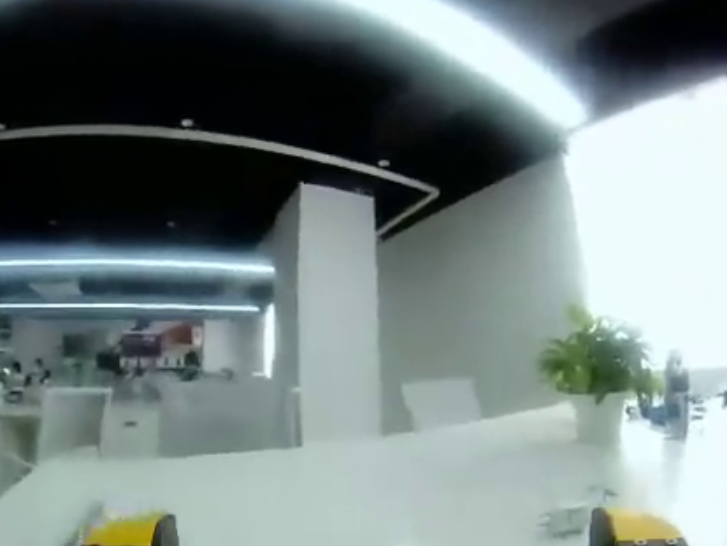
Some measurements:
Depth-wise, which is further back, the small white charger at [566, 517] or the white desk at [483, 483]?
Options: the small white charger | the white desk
the white desk
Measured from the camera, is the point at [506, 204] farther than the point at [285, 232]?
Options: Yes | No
No
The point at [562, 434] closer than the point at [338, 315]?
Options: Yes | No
Yes
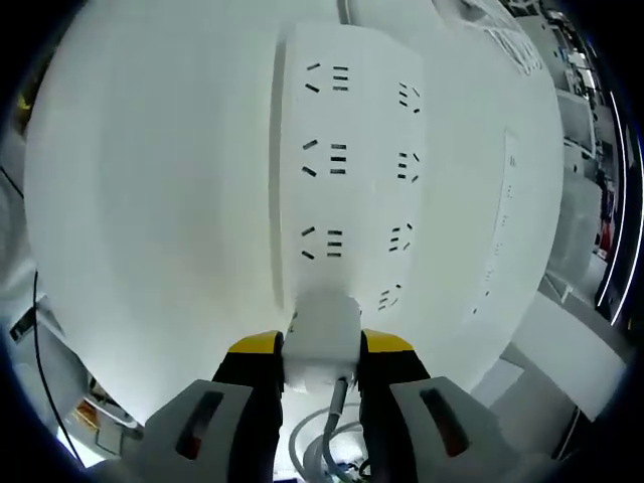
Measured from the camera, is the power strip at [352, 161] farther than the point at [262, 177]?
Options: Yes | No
No
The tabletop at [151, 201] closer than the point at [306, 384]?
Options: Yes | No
No
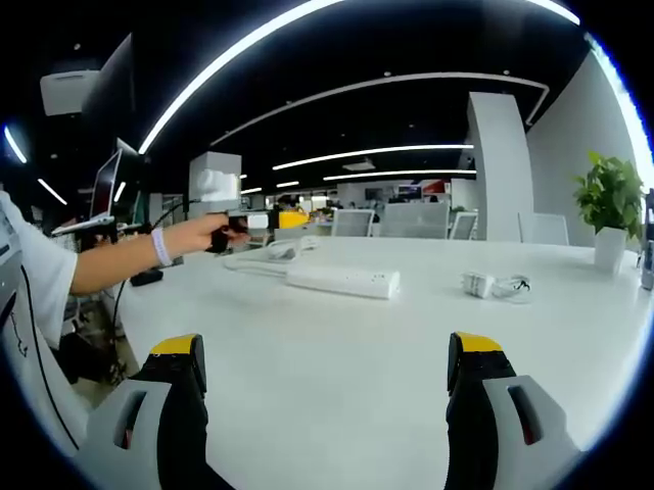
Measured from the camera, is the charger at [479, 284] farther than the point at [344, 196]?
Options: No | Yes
No
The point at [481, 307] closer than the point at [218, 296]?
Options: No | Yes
Yes
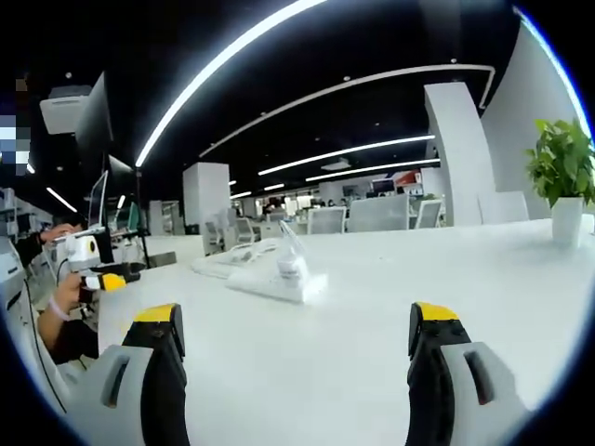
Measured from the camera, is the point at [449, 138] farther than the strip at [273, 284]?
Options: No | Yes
Yes
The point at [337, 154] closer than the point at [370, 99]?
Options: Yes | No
No
